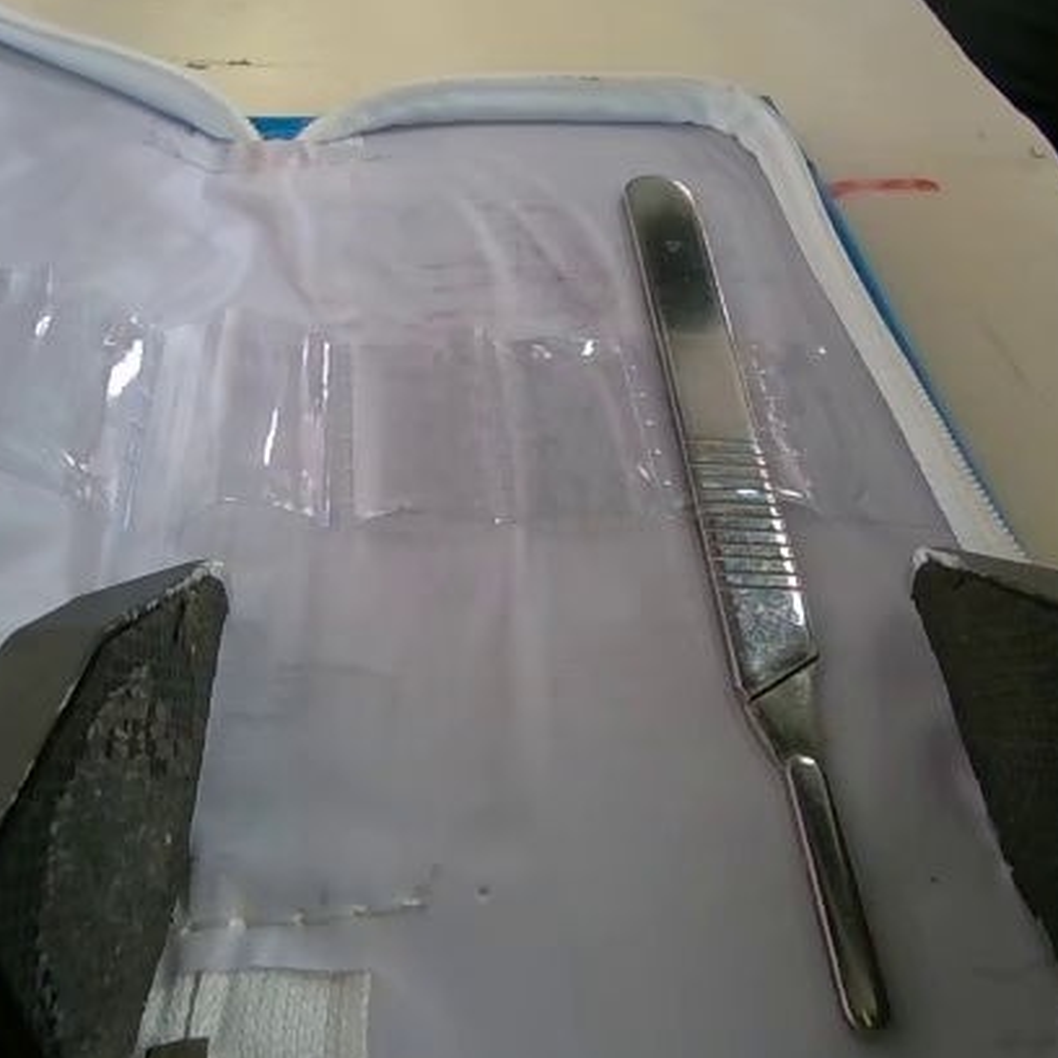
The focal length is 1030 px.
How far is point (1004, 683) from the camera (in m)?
0.085
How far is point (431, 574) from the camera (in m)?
0.103
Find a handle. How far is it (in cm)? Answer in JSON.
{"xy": [851, 955], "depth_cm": 7.9}
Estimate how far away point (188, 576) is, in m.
0.092
